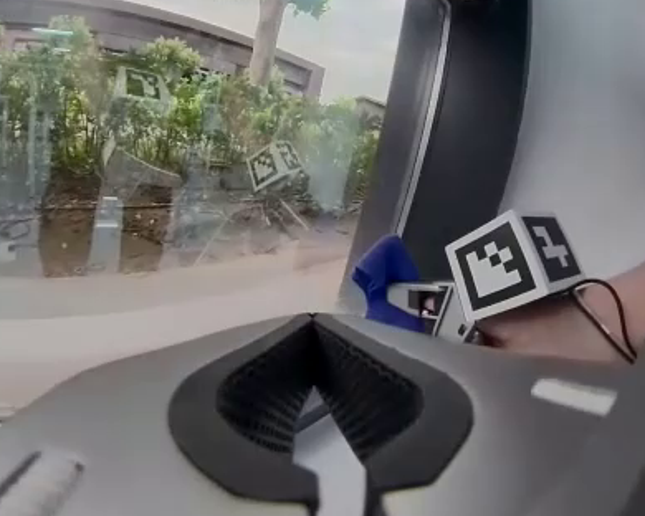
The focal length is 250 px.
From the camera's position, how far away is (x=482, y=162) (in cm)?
29.6

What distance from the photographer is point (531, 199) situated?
289mm

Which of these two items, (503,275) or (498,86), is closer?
(503,275)

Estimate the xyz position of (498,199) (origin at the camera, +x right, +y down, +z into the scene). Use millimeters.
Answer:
(244, -70, 299)

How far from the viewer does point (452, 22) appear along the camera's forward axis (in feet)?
0.794

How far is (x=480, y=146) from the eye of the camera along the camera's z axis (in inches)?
11.39

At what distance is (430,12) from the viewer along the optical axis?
0.816 ft

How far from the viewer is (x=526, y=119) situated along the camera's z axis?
0.255 m

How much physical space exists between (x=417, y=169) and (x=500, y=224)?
8.95 inches

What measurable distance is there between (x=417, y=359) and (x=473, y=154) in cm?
33.4

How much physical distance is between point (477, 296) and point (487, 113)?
264 millimetres

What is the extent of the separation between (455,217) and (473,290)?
0.201 m

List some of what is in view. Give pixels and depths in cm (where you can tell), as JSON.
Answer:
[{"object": "cloth", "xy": [384, 273], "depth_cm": 29.2}, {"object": "glass", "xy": [88, 141]}]

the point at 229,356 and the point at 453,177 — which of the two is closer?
the point at 229,356

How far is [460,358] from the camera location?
0.246ft

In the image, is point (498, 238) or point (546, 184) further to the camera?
point (546, 184)

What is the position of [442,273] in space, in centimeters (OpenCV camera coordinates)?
(18.8, 3.0, 38.0)

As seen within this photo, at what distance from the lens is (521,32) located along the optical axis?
0.636 feet
